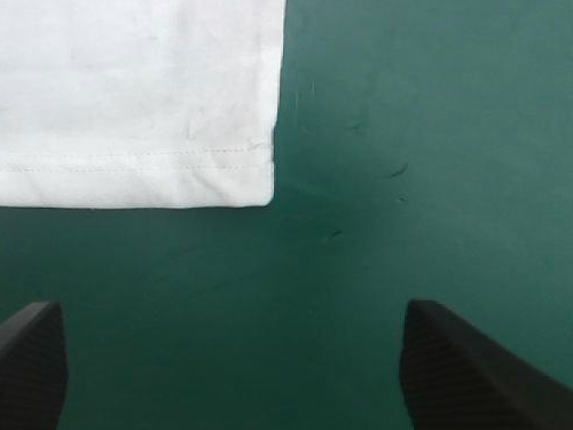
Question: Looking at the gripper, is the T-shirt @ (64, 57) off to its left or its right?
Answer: Left

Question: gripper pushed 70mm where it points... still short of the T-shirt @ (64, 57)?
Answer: Yes

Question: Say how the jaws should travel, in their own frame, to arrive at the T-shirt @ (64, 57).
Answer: 62mm left; 45mm up; 116mm forward

